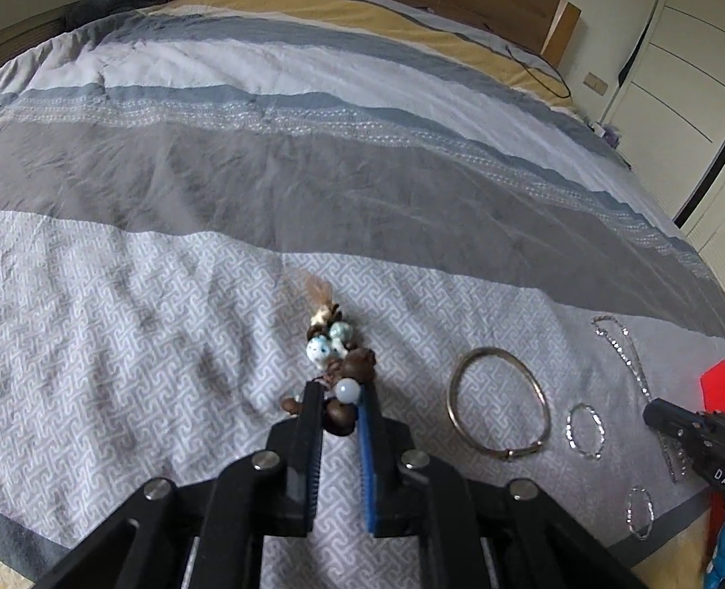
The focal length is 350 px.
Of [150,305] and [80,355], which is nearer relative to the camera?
[80,355]

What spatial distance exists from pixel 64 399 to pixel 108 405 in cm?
2.4

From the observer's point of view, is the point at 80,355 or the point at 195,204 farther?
the point at 195,204

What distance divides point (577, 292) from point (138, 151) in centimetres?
38.3

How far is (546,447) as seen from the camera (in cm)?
16.4

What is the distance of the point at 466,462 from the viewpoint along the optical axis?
148 millimetres

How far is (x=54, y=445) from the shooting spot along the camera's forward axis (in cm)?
9.5

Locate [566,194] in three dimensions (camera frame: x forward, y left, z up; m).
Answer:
(0.393, -0.269, 0.130)

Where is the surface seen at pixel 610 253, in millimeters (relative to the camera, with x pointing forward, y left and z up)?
(328, -284, 47)

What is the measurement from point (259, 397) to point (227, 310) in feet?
0.155

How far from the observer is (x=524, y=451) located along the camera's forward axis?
15.7 cm

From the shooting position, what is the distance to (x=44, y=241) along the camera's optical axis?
154 millimetres

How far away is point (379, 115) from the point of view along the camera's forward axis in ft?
1.181

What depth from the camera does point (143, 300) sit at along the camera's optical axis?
153 millimetres

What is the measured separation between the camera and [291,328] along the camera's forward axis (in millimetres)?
164

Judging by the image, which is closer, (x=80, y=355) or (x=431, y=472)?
(x=431, y=472)

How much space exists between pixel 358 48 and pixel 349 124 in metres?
0.476
